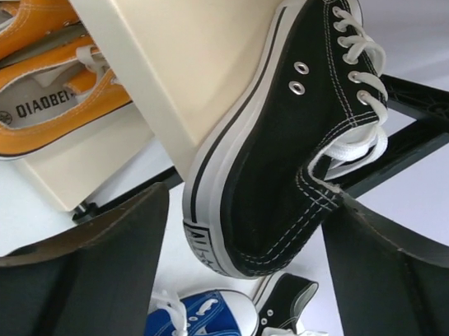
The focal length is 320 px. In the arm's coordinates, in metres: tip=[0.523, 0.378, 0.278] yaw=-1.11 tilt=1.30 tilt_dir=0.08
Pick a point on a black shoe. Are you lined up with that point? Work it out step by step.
Black shoe: pixel (292, 126)
Going straight down, the gripper lands at: (22, 203)
Gap right in the image ≈ 0.006 m
Gap up in the image ≈ 0.028 m
Image right, in the arm's axes = (cos(yaw), sin(yaw)) = (cos(-1.11), sin(-1.11)) = (0.445, -0.896)
Image up, in the arm's axes = (-sin(yaw), cos(yaw)) = (0.896, 0.445)
Move = gap right × image right + gap up × image up = 0.006 × (0.445, -0.896) + 0.028 × (0.896, 0.445) = (0.028, 0.007) m
New position = tip + move = (0.523, 0.378) + (0.028, 0.007) = (0.551, 0.385) m
Distance to move = √(0.028² + 0.007²) = 0.029 m
Lined up (within 0.02 m)? 0.029 ≥ 0.02, so no
